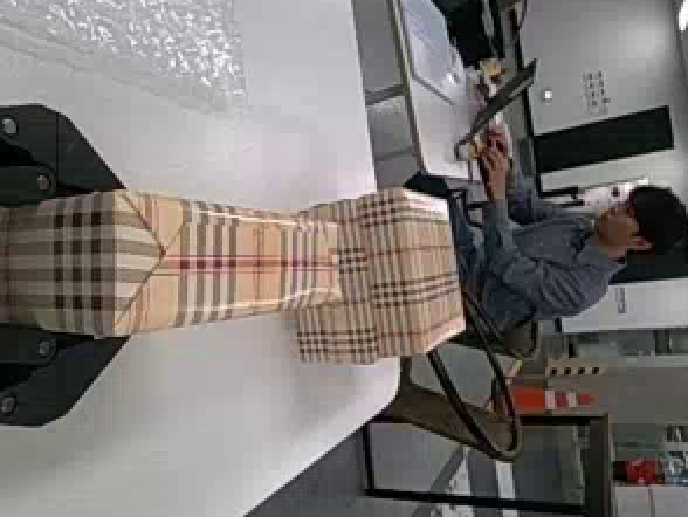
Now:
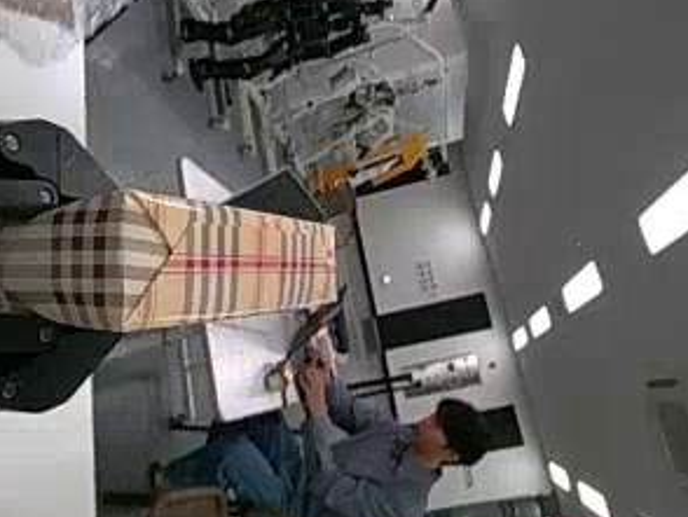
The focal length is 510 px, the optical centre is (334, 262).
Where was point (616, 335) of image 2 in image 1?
out of view
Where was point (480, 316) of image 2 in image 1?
[660, 135]
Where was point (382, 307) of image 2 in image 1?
[540, 126]
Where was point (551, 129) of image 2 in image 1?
out of view
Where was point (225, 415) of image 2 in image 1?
[427, 168]
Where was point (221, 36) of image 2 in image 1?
out of view
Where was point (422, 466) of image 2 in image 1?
[605, 255]
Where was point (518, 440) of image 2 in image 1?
[685, 271]
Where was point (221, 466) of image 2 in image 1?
hidden
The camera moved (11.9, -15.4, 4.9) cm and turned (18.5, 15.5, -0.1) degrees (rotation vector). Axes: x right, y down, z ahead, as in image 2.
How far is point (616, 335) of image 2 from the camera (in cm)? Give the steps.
In image 1: out of view, so can't triangulate
Depth by eye ≈ 428.8 cm
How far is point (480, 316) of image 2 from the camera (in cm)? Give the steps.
In image 1: (660, 135)
Lens distortion: small
Without the rotation = (660, 135) rotated by (-18.5, -15.5, 0.1) degrees = (485, 308)
Disparity in y = 308 - 316 = -8 px, too small to triangulate
Depth by eye ≈ 805.8 cm
